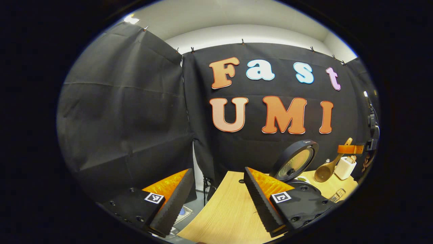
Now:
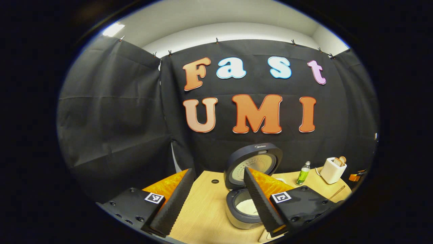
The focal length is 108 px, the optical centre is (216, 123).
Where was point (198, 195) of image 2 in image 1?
[229, 196]
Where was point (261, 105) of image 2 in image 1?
[289, 107]
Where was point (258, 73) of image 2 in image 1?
[285, 76]
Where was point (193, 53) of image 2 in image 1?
[219, 52]
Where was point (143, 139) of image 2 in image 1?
[167, 137]
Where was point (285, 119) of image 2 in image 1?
[308, 121]
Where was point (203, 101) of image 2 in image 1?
[233, 100]
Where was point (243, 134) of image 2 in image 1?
[271, 134]
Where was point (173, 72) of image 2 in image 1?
[197, 69]
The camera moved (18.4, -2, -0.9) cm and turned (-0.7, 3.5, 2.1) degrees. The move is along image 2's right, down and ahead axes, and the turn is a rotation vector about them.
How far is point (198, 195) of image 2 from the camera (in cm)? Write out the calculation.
Same point in image 1: (229, 196)
Lens distortion: too large to triangulate
Depth ≈ 54.5 cm
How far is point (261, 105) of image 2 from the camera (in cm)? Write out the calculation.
Same point in image 1: (289, 107)
Lens distortion: too large to triangulate
Depth ≈ 74.1 cm
